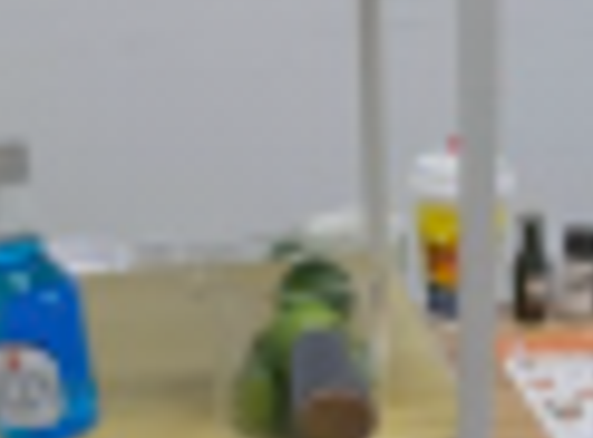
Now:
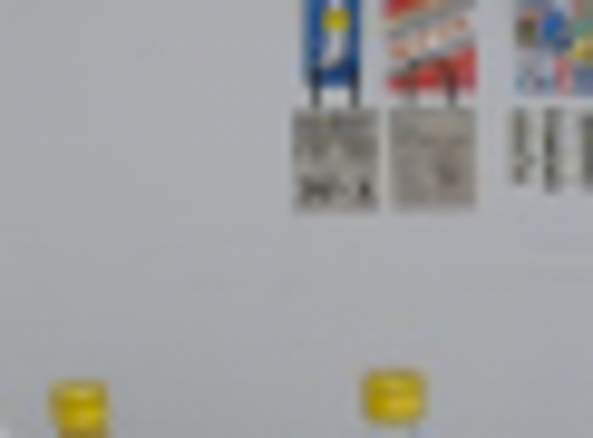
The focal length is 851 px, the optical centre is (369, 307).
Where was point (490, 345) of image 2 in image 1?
[333, 95]
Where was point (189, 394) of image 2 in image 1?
[47, 162]
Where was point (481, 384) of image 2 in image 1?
[326, 134]
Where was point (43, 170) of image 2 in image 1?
out of view
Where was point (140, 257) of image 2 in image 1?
out of view
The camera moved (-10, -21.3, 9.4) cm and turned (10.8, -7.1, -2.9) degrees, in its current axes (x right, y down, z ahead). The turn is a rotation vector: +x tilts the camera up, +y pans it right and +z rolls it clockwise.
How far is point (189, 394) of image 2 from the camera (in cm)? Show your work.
Match in image 1: (47, 162)
Lens distortion: too large to triangulate
Depth: about 199.3 cm
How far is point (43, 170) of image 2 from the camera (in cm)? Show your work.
Match in image 1: out of view, so can't triangulate
Depth: about 189.4 cm
